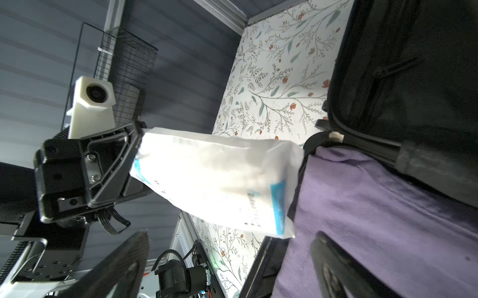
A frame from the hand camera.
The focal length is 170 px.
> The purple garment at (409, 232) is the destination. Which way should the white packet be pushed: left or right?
right
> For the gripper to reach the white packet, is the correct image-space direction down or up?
up
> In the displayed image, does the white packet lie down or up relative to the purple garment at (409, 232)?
up
